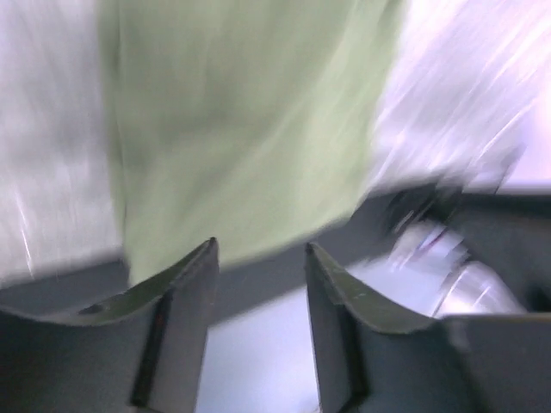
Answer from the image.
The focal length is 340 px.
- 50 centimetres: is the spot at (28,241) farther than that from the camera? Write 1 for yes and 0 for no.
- 0
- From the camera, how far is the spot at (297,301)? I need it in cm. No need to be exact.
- 42 centimetres
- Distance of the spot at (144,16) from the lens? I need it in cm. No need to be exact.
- 18 centimetres
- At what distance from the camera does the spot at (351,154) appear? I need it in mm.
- 347 millimetres
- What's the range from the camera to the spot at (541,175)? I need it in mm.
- 626 millimetres
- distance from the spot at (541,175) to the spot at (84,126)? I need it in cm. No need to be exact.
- 75 centimetres
